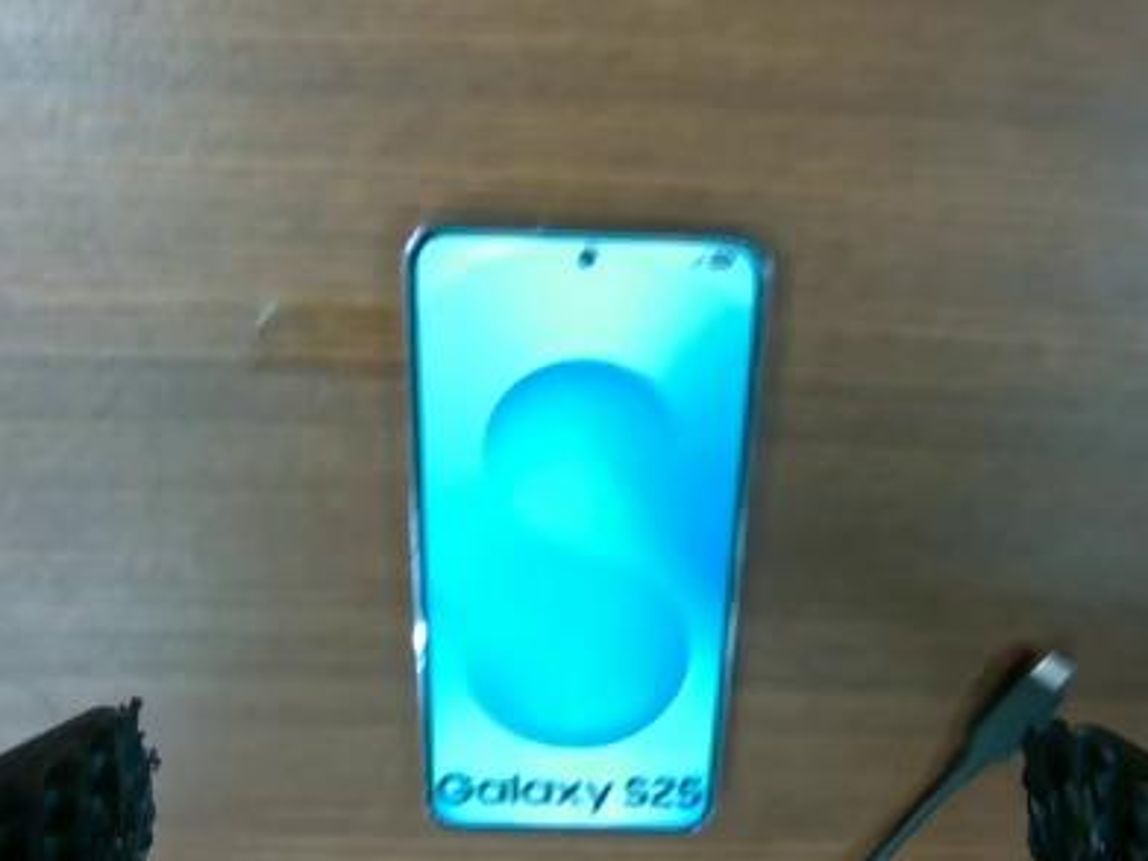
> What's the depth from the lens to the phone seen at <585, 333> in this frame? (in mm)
190 mm
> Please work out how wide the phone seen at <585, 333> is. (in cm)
7.1 cm
